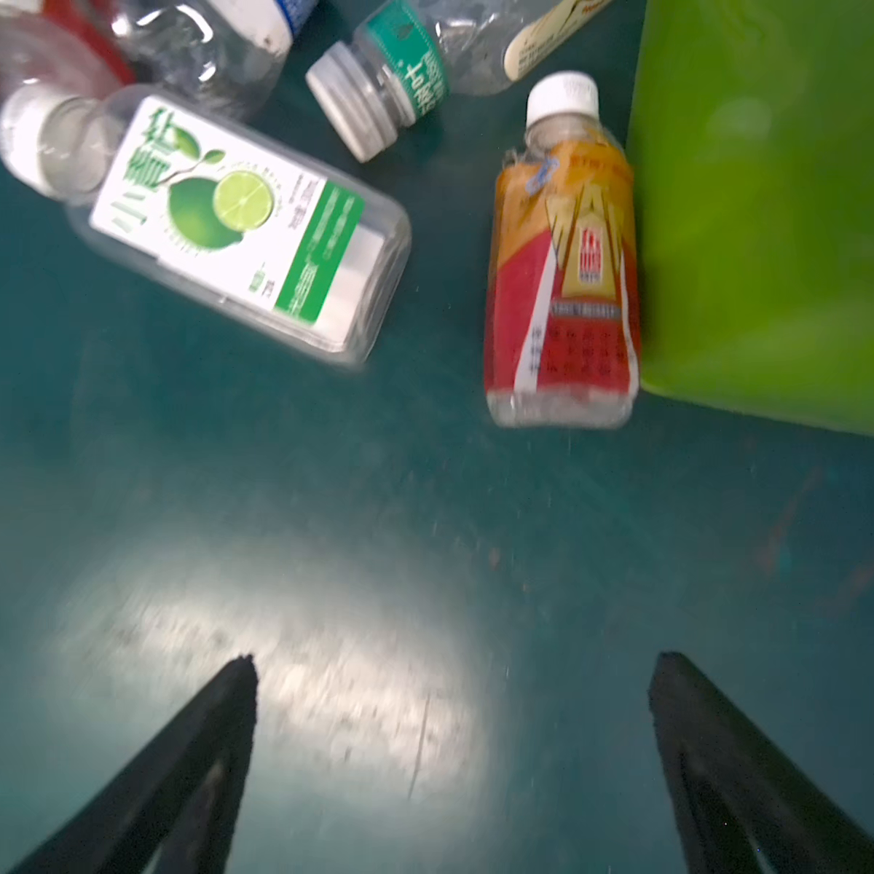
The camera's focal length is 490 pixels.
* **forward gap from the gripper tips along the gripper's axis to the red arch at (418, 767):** not visible
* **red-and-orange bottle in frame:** true
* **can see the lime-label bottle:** true
